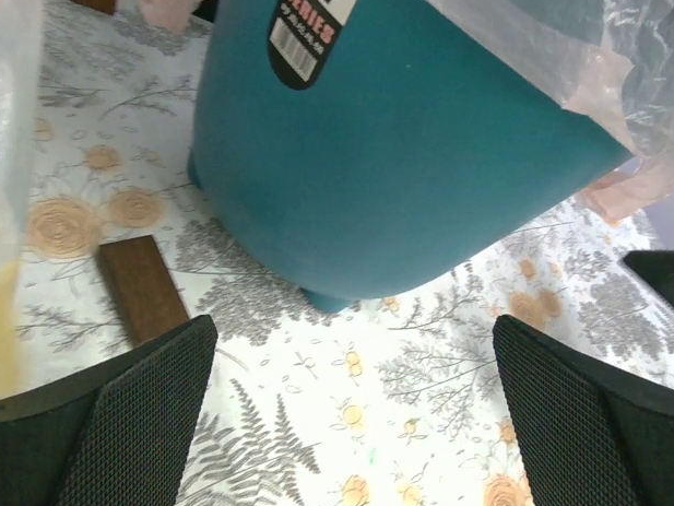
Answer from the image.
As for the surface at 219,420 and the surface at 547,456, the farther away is the surface at 219,420.
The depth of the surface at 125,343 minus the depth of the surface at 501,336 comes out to eleven centimetres.
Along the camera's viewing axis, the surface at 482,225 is twenty-one centimetres out.
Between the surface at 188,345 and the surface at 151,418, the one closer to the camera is the surface at 151,418.
